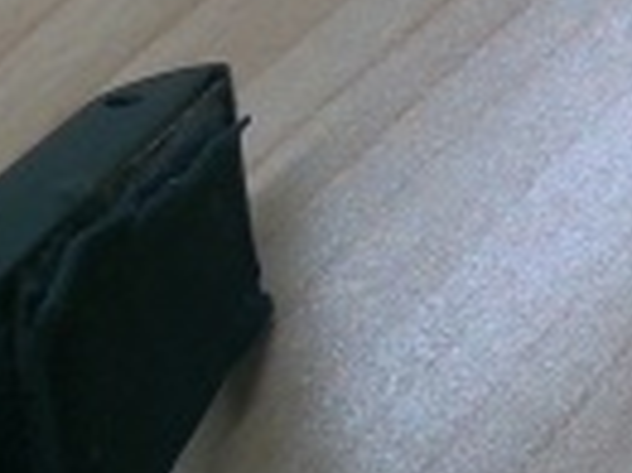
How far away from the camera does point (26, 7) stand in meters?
0.125

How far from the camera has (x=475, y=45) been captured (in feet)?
0.367

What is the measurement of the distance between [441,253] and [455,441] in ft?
0.060

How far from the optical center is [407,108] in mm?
111

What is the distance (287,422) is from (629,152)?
0.139 ft

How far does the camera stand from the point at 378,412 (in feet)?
0.332

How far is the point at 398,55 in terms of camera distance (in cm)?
11.4

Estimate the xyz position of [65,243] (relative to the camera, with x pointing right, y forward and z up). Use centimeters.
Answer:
(-1.5, 7.2, 0.0)

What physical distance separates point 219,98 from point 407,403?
0.109ft

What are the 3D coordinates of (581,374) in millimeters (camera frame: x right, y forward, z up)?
(25, 98, -13)

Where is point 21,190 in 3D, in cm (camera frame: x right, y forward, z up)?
(-1.8, 7.5, 0.3)

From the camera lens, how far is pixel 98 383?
0.243 feet

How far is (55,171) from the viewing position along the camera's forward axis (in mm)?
77

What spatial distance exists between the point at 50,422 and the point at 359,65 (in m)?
0.057

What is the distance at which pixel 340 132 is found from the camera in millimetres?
112

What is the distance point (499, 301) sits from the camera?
0.102 m
